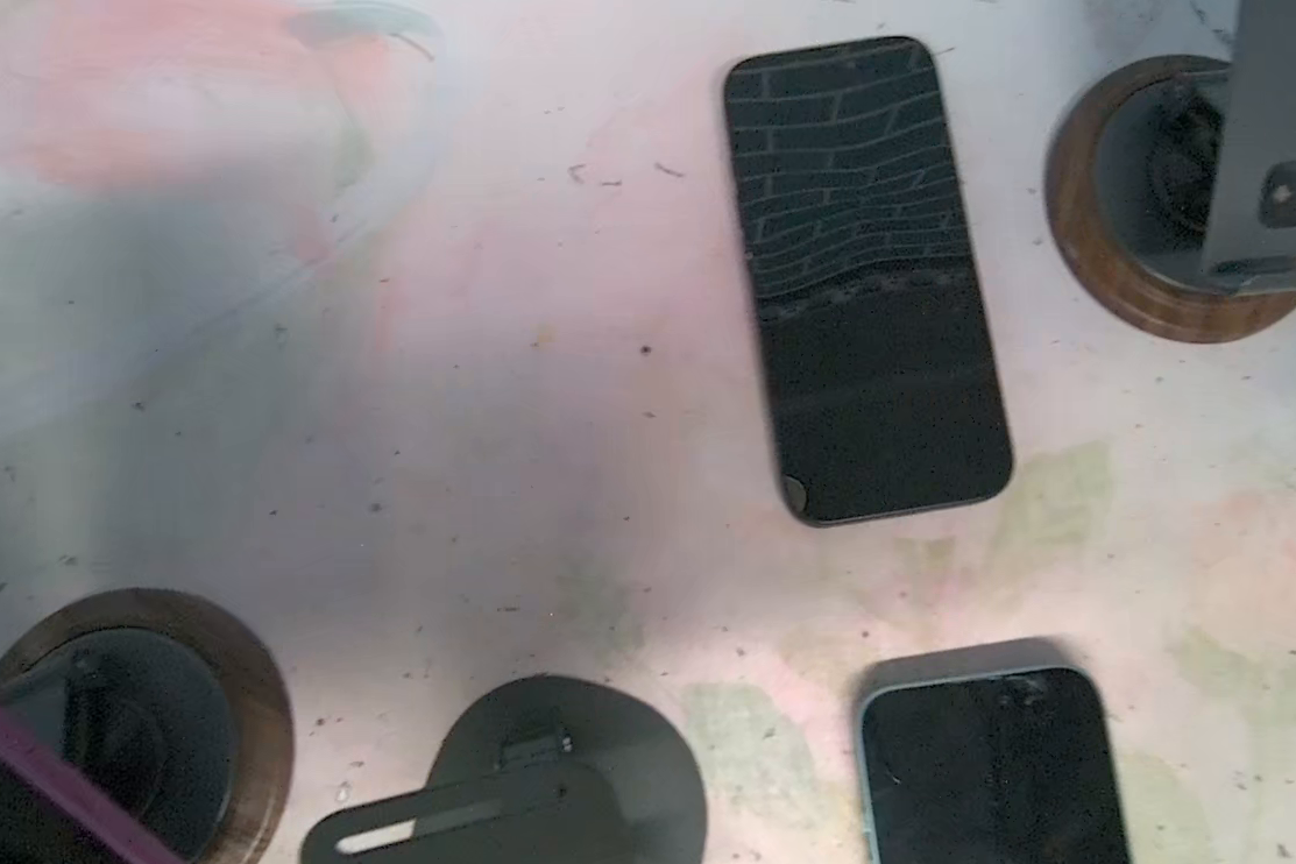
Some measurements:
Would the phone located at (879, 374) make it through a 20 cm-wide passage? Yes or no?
Yes
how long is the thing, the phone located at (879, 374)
14.9 cm
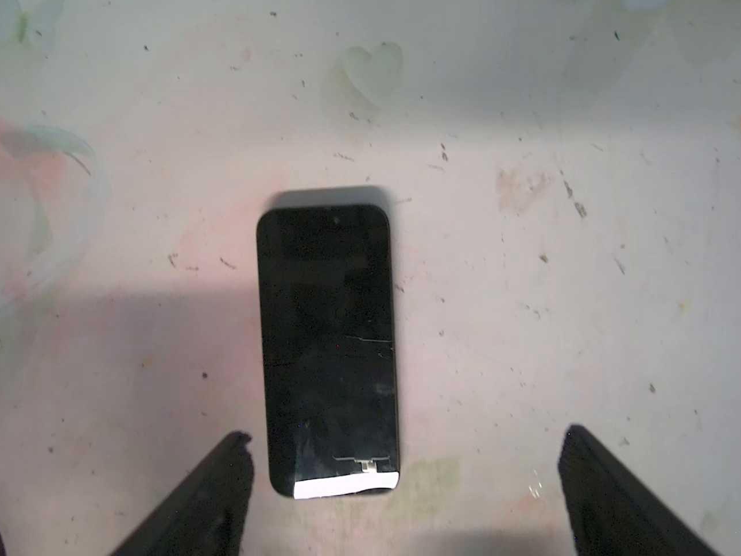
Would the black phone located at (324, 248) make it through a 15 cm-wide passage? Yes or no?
Yes
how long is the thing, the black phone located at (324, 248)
14.8 cm
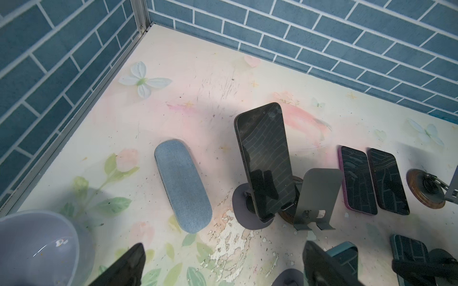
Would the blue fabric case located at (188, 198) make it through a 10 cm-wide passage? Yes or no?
Yes
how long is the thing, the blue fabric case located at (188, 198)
16.0 cm
